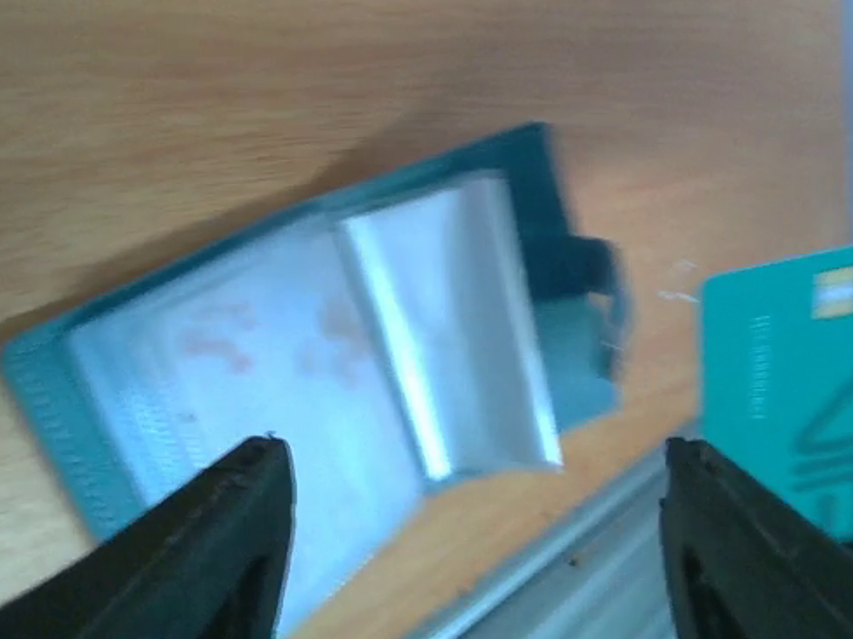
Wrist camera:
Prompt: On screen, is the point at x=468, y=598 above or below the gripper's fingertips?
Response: below

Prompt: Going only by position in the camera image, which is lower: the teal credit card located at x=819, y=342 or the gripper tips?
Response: the gripper tips

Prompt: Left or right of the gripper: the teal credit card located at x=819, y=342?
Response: right

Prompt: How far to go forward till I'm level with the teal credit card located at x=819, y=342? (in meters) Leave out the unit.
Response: 0.038

